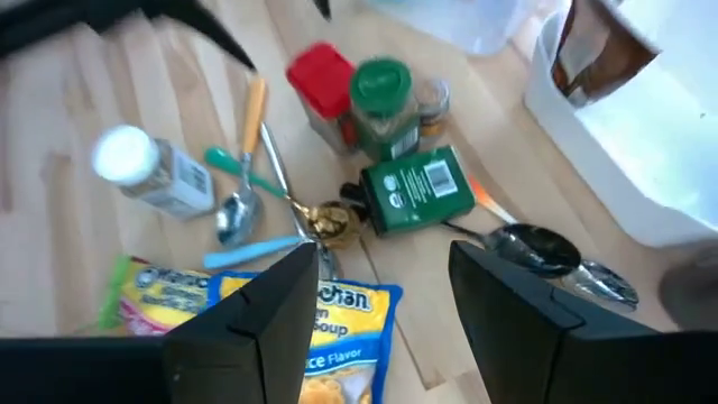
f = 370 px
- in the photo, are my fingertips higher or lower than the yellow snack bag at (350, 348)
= Higher
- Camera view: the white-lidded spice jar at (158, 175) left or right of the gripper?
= left
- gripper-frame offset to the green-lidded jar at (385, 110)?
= Right by 0.008 m, then up by 0.025 m, then forward by 0.158 m
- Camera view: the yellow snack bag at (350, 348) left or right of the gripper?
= left
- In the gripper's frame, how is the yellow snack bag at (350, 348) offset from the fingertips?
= Left by 0.016 m, then down by 0.138 m, then forward by 0.114 m
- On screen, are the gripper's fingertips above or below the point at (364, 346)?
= Above
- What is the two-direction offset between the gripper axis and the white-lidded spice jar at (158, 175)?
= Left by 0.166 m, then down by 0.026 m
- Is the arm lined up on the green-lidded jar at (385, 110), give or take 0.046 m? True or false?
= True
